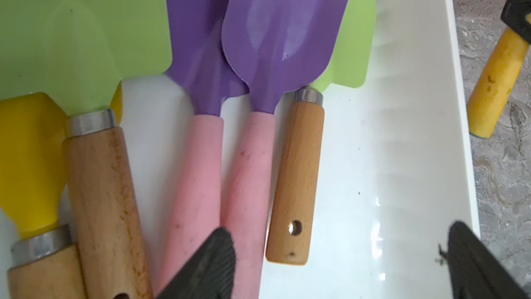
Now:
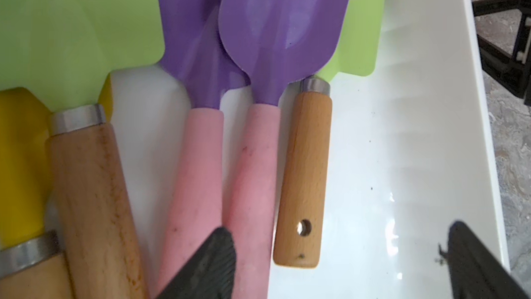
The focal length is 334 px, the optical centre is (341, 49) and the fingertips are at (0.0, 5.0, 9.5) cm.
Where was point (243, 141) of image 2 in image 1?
[241, 146]
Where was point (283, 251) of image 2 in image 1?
[275, 249]
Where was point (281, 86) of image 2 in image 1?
[277, 95]
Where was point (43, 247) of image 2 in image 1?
[57, 239]
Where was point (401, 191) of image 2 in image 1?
[387, 196]
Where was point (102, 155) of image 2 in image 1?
[113, 157]
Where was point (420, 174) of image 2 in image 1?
[404, 181]
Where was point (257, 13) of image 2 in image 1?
[257, 27]
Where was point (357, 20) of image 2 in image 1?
[350, 35]
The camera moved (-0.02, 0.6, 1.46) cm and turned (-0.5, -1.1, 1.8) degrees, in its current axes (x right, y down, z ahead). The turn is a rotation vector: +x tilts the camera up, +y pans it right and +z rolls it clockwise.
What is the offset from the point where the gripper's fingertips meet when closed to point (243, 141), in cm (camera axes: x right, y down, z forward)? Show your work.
Match in image 1: (241, 146)
Lens distortion: small
Corrected for the turn = (241, 146) rotated by (0.5, 1.1, -1.8) degrees = (251, 145)
Shift in x = 251 - 243 = 8 px, too small to triangulate
Estimated depth ≈ 16.8 cm
Right of the camera ≈ -4.9 cm
Down from the camera ≈ 4.3 cm
Offset = (right, down, depth) - fingertips = (-4.9, 4.3, 16.8) - (0.0, 5.0, 9.5) = (-4.9, -0.7, 7.3) cm
Would closing now pinch that exact spot? no
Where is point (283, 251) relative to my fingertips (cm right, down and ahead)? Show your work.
Match in image 1: (275, 249)
Lens distortion: small
Corrected for the turn = (275, 249) rotated by (0.5, 1.1, -1.8) degrees = (288, 246)
Shift in x = 288 - 283 = 5 px, too small to triangulate
Estimated depth ≈ 15.5 cm
Right of the camera ≈ -2.7 cm
Down from the camera ≈ 8.8 cm
Offset = (right, down, depth) - fingertips = (-2.7, 8.8, 15.5) - (0.0, 5.0, 9.5) = (-2.7, 3.8, 6.0) cm
Would closing now pinch that exact spot? no
